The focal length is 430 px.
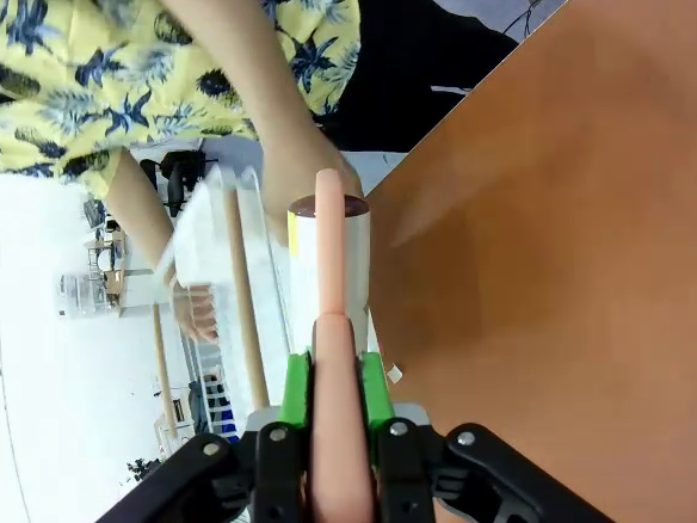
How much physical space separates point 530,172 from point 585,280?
12.6 cm

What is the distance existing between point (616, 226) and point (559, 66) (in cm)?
17.3

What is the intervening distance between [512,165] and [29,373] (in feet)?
18.991

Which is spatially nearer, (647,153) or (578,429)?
(647,153)

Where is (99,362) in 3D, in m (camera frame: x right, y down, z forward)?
(-3.208, 1.280, 4.846)

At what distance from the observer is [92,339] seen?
4.883m

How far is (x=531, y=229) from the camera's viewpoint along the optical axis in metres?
0.427

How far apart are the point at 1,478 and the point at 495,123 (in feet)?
19.132

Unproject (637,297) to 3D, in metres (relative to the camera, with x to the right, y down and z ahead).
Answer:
(0.262, 0.031, 0.330)

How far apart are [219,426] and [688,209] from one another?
6.190 feet

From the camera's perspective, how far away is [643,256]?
1.062 feet

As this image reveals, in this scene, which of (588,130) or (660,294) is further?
(588,130)

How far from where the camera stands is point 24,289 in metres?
4.502

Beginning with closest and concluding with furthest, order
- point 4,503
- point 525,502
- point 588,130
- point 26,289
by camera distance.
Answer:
point 525,502 → point 588,130 → point 4,503 → point 26,289

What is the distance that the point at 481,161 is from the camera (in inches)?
18.77

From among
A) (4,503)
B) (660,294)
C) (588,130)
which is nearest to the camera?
(660,294)

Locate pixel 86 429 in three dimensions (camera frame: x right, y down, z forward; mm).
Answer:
(-3248, 2055, 4395)

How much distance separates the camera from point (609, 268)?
13.94 inches

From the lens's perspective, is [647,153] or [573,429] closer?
[647,153]

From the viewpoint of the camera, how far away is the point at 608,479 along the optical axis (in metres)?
0.342

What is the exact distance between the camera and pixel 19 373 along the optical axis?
13.561 ft

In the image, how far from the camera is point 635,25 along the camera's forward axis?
298 mm

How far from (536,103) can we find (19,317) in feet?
19.546
